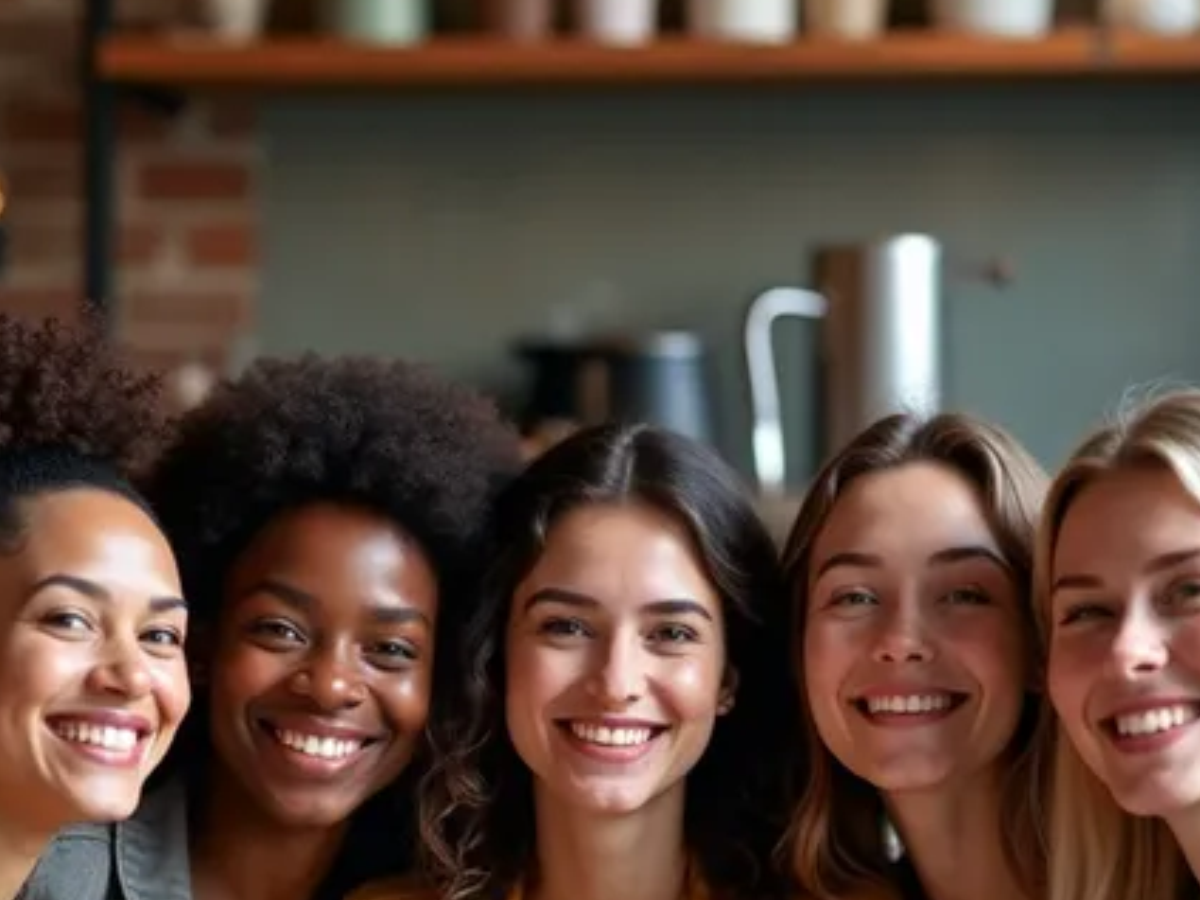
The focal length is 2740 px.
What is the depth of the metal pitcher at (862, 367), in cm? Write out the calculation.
Edges: (933, 238), (765, 495)
True size: about 43.3 cm
Size in the image = sqrt((933 - 765)^2 + (495 - 238)^2) = 307 px
Depth = focal length * true size / size in the image = 2740 * 43.3 / 307 = 386.5 cm
